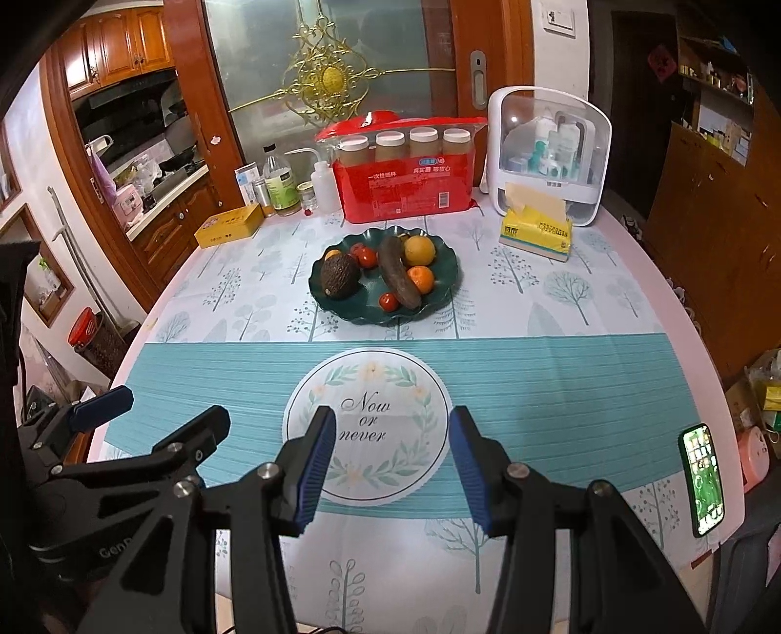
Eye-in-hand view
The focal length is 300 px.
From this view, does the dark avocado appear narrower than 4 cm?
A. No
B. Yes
A. No
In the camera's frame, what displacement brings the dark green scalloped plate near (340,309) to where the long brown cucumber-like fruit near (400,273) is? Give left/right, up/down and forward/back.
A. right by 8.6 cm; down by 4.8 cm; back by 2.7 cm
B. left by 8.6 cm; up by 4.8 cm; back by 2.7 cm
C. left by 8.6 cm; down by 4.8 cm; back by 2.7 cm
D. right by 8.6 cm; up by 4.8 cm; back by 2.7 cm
D. right by 8.6 cm; up by 4.8 cm; back by 2.7 cm
